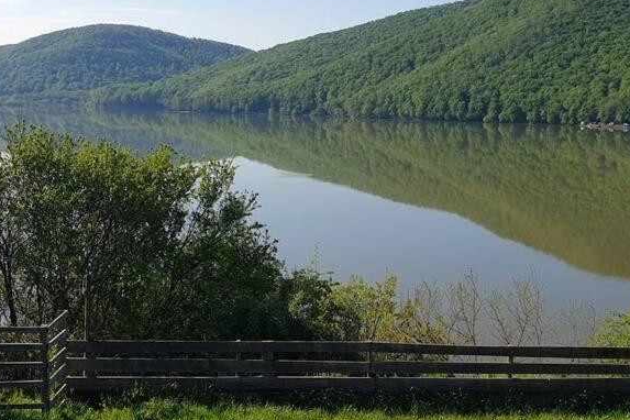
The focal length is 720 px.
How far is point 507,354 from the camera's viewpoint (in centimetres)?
1232

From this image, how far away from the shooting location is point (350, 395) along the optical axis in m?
11.7

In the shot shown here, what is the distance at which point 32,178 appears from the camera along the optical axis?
50.4 feet

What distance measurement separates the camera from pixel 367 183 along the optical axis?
200ft

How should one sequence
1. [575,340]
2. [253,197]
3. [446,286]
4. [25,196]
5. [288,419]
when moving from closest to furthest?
[288,419], [25,196], [253,197], [575,340], [446,286]

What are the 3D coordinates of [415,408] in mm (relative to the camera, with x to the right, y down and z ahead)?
(1523, 3029, 11389)

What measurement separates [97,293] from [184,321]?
2017 millimetres

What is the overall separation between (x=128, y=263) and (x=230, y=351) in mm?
5323

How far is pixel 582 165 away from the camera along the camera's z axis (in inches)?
2923

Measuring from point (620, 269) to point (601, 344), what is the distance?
16915 mm

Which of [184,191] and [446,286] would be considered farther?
[446,286]

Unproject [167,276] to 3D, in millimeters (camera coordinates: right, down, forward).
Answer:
(-3334, 1495, 16373)

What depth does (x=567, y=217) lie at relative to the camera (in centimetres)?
4707

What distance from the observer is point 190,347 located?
11.2 metres

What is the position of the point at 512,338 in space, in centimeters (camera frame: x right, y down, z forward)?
(658, 425, 2477)

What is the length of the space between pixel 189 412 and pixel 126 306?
5514 millimetres

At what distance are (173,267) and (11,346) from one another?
654 cm

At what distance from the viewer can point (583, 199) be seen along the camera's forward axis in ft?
177

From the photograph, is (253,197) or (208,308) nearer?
(208,308)

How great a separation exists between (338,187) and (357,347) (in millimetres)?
46172

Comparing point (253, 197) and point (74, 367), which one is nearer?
point (74, 367)

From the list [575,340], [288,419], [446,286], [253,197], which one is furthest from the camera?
[446,286]

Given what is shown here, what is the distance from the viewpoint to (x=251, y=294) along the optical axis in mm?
16123
